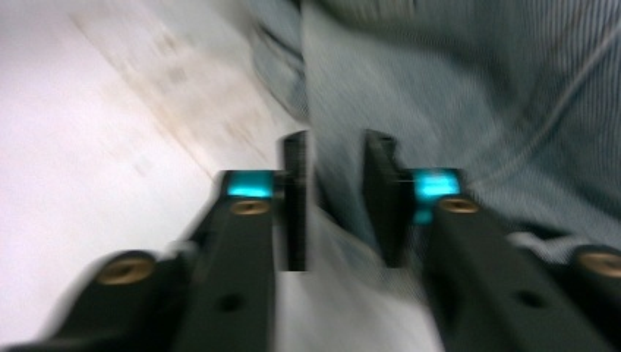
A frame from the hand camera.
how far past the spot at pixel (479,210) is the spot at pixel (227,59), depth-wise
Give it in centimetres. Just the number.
10.3
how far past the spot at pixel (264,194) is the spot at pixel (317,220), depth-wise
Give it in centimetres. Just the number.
2.9
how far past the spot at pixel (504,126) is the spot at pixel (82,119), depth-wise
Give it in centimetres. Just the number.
2.9
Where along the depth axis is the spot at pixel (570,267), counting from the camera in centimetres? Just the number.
6.1
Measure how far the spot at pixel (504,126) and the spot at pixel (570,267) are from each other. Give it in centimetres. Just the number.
8.2
